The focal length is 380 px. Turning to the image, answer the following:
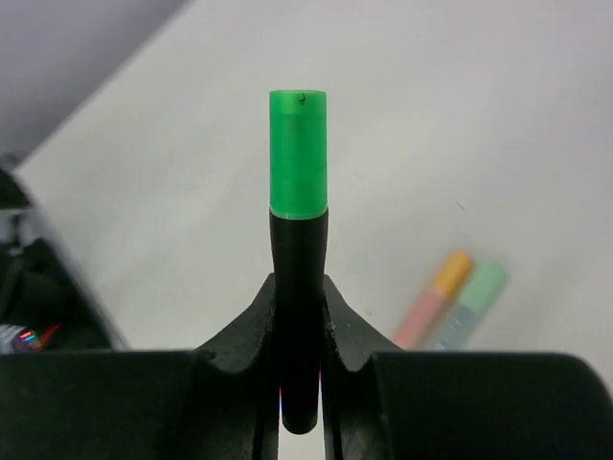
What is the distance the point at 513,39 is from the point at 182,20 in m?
0.48

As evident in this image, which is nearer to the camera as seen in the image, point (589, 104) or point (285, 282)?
point (285, 282)

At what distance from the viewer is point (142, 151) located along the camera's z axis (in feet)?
1.68

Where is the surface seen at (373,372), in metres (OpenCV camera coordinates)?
(0.008, 0.016, 0.041)

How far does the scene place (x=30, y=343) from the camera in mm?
435

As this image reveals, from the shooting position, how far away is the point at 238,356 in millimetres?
74

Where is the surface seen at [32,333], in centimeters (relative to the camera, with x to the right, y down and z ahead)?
(-31.3, 11.7, 42.5)

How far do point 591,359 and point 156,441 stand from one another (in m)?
0.37

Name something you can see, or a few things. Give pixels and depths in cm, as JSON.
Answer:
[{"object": "dark pen", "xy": [298, 251], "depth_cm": 10.2}, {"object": "orange-ended pen", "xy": [433, 300], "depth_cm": 32.7}]

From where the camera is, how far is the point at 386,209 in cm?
38.6

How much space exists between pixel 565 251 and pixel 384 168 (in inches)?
7.27

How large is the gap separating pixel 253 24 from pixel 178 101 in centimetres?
15.8

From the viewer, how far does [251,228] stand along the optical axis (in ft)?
1.38

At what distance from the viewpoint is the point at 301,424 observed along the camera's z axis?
0.12 m

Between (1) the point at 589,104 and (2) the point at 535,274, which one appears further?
(1) the point at 589,104

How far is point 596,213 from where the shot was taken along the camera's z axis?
332 millimetres

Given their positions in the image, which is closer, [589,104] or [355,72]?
[589,104]

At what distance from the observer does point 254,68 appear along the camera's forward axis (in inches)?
20.05
